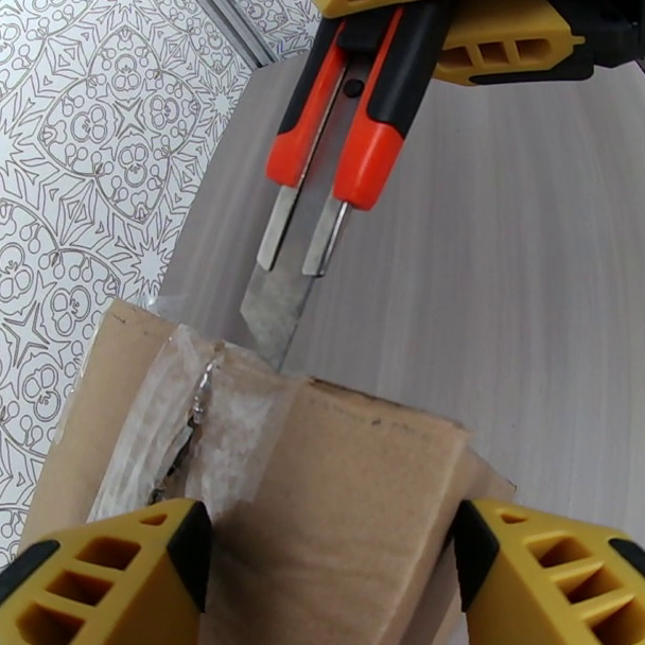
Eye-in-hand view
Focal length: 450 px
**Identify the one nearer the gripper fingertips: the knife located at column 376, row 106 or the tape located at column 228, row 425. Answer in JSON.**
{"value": "tape"}

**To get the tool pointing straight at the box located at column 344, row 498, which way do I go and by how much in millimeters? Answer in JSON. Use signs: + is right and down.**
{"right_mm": 1, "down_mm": -12}

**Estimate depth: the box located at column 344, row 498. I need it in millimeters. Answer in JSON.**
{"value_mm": 84}

